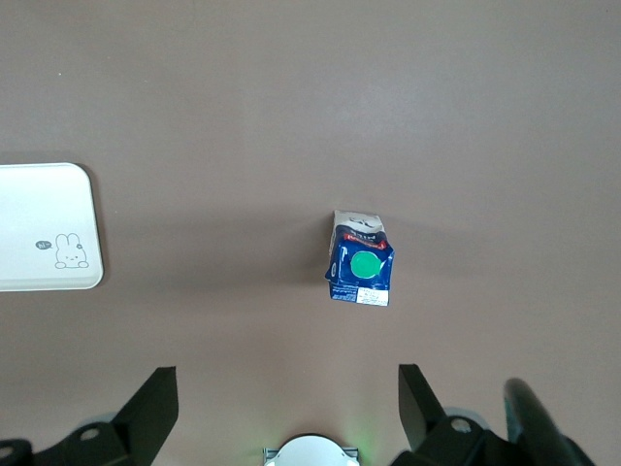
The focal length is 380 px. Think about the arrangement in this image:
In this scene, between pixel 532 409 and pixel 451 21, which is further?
pixel 451 21

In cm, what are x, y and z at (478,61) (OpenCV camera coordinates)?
(26.0, -27.1, 58.5)

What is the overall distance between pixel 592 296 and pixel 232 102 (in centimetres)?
70.8

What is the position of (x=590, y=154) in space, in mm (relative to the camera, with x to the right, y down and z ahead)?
(456, -131, 611)

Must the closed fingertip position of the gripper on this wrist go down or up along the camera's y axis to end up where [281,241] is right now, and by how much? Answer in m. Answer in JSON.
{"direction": "up", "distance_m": 0.048}

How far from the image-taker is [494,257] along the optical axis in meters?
0.650

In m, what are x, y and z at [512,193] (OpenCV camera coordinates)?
(0.336, -0.069, 0.627)

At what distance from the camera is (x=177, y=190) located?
24.97 inches

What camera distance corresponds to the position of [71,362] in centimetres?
70.5

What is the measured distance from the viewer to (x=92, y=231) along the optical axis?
0.644 meters

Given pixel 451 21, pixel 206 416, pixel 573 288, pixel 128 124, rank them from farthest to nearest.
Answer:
1. pixel 206 416
2. pixel 573 288
3. pixel 128 124
4. pixel 451 21

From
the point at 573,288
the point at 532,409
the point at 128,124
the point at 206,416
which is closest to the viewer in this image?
the point at 532,409

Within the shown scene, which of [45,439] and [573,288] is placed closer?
[573,288]

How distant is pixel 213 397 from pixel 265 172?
0.440 meters

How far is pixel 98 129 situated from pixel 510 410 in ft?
2.243

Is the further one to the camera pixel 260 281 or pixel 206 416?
pixel 206 416

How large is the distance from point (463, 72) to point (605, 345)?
0.555 meters

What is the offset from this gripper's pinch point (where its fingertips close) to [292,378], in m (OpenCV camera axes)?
(-0.028, 0.210, 0.541)

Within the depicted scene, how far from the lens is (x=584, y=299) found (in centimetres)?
66.4

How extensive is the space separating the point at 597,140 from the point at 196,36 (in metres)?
0.665

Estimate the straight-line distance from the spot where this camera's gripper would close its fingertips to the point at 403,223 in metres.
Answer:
0.511

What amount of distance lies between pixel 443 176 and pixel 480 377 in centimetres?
38.5

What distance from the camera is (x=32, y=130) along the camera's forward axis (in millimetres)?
616

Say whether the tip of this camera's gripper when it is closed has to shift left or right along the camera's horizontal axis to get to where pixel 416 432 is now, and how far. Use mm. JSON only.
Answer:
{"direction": "right", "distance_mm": 45}

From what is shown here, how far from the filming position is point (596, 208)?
629mm

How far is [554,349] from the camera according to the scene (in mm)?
685

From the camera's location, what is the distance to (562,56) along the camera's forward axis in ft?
1.906
